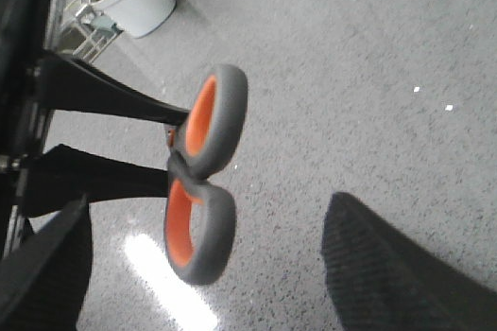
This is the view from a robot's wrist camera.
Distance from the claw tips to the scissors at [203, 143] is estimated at 44 mm.
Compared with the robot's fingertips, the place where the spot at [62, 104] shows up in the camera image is higher.
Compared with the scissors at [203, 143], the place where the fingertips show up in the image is lower.
